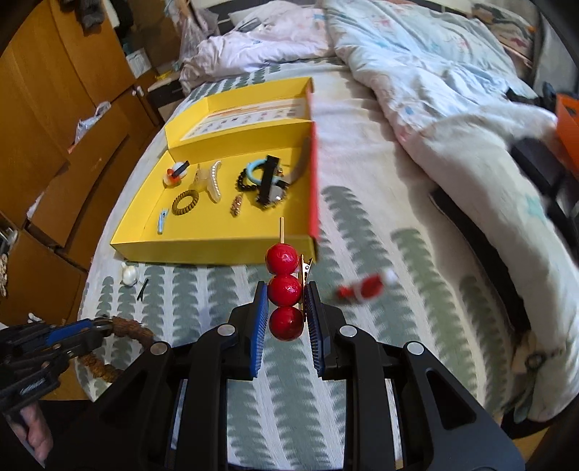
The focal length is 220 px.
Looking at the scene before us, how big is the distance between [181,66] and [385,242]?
152.9 cm

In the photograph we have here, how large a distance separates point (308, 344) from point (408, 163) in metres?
0.33

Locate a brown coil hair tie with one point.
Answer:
(185, 203)

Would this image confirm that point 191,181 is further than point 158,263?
Yes

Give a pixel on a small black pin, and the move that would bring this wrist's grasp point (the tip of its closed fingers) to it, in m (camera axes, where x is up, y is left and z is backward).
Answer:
(142, 290), offset (-0.056, 0.233, -0.172)

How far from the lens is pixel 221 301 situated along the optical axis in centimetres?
27.1

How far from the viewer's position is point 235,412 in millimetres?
194

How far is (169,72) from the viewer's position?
4.059ft

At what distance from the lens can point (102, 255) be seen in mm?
367

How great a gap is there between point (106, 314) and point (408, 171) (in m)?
0.58

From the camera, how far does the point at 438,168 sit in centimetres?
27.2

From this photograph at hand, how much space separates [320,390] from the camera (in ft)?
0.64

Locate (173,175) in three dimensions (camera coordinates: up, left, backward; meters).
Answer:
(0.114, 0.225, -0.402)

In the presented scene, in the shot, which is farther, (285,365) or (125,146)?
(125,146)

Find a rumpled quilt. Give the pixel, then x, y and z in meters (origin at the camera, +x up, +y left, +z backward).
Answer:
[434,90], at (0.306, -0.321, -0.330)

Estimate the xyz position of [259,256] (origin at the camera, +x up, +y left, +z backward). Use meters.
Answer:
(-0.027, 0.031, -0.260)

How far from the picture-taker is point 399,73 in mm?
378

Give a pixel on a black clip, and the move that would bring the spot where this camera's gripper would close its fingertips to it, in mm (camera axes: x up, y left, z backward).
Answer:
[268,181], offset (107, 25, -173)

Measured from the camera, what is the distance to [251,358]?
6.9 cm

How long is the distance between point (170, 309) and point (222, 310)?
90 mm

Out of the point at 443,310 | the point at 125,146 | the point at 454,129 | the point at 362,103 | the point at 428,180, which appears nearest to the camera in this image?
the point at 443,310

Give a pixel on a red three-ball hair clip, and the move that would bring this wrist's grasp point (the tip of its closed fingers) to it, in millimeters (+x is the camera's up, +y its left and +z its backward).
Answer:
[285,288], offset (7, 1, 13)
